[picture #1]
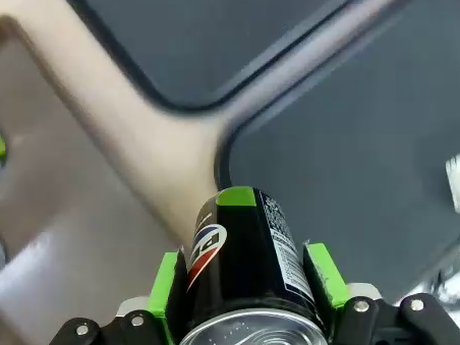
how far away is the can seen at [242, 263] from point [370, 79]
255 mm.
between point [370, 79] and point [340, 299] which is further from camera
Point [370, 79].
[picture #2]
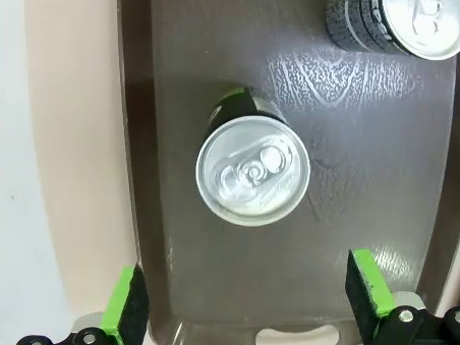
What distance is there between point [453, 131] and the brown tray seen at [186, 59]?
234 mm.
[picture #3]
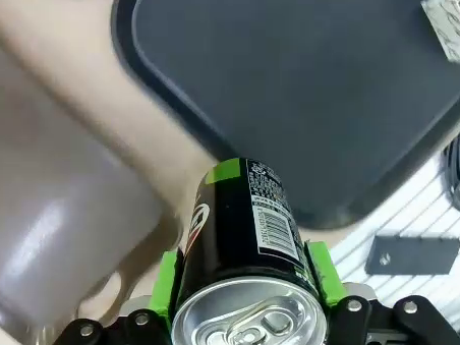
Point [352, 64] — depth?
265 mm.
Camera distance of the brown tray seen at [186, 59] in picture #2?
264 mm.
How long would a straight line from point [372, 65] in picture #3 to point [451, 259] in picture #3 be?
392 mm.
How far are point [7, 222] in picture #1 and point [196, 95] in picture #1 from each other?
242 mm.
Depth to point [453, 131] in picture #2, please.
281 mm.
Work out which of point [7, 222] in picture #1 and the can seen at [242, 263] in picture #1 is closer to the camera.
The can seen at [242, 263] in picture #1.
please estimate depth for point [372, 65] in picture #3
265 mm.
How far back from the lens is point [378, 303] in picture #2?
101 mm.
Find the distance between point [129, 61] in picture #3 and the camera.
263 mm.
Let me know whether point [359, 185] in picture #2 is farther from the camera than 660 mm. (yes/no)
No.
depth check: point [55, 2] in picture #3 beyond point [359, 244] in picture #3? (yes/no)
No.
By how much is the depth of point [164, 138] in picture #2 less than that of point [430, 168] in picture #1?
59 mm.
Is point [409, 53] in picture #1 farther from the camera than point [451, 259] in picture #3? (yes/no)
No.
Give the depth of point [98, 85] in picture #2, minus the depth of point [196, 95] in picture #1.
-50 mm.
